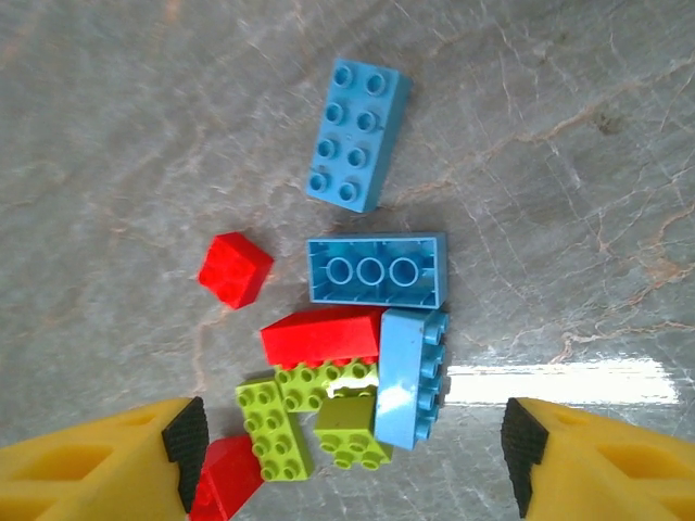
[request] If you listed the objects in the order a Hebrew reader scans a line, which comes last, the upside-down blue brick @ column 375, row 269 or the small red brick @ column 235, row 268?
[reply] The small red brick.
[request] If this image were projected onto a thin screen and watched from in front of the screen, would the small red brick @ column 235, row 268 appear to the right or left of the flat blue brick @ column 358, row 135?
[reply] Left.
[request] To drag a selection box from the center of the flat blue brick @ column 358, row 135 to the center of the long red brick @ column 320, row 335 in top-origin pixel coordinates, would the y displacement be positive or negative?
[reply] Positive.
